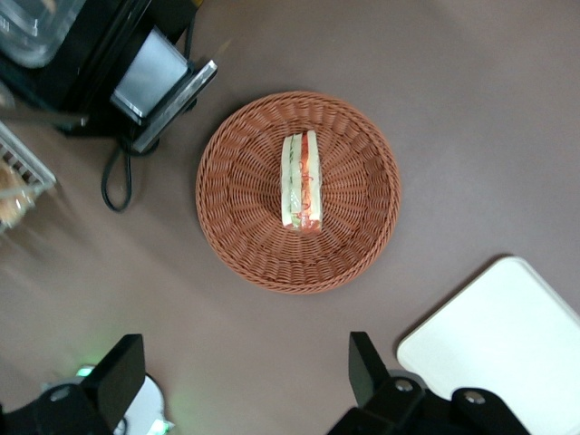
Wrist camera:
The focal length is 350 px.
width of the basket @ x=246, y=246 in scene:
0.292 meters.
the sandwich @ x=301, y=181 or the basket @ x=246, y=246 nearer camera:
The sandwich.
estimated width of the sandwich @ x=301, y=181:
0.053 meters.
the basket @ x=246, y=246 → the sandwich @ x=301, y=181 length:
0.162 meters.
